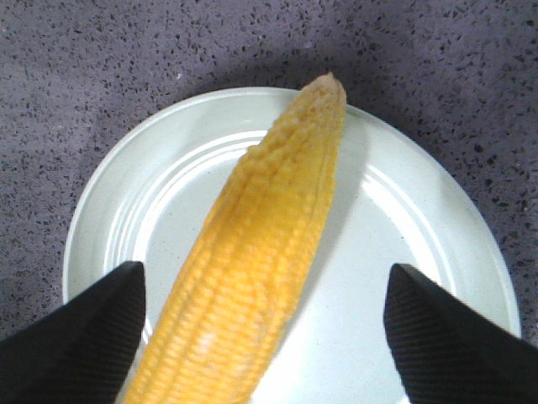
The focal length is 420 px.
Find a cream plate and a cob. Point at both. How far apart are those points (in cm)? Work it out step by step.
Cream plate: at (400, 210), depth: about 16.6 cm
Cob: at (230, 305), depth: about 12.9 cm
Offset across the image: about 7.0 cm
Depth offset = 16.6 - 12.9 = 3.7 cm
Total distance = sqrt(offset across the image^2 + depth offset^2) = sqrt(7.0^2 + 3.7^2) = 7.9 cm
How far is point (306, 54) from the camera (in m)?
0.181
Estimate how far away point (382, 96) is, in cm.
17.3
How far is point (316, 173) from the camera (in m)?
0.133
